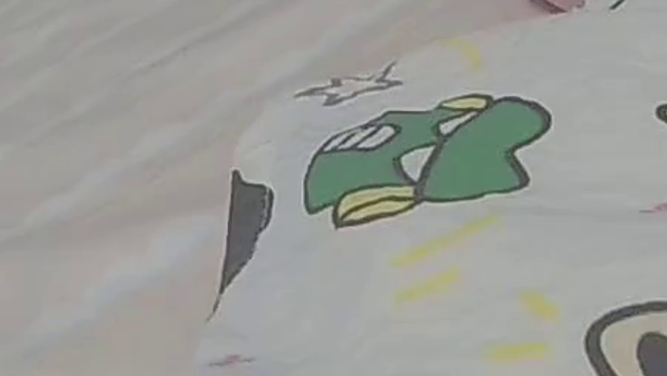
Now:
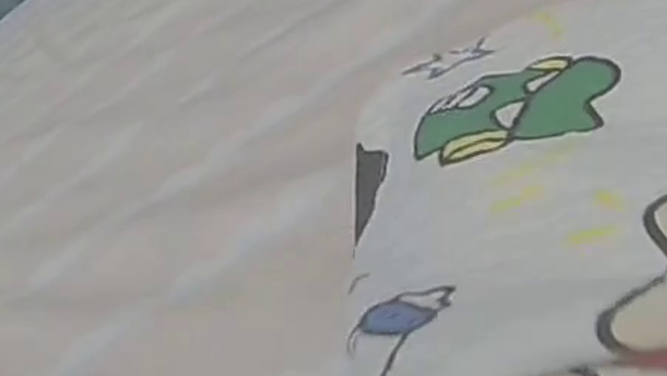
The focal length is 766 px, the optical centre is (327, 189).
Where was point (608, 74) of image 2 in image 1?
[535, 120]
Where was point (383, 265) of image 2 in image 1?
[267, 351]
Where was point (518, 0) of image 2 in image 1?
[426, 34]
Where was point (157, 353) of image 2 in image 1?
out of view
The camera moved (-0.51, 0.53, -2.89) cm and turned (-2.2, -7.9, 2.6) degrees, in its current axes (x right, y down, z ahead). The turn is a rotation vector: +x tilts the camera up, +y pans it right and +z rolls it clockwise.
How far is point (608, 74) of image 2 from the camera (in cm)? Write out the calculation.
Match in image 1: (535, 120)
Lens distortion: too large to triangulate
Estimated depth ≈ 15.7 cm
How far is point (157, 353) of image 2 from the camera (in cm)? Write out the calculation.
Match in image 1: out of view, so can't triangulate
Estimated depth ≈ 26.6 cm
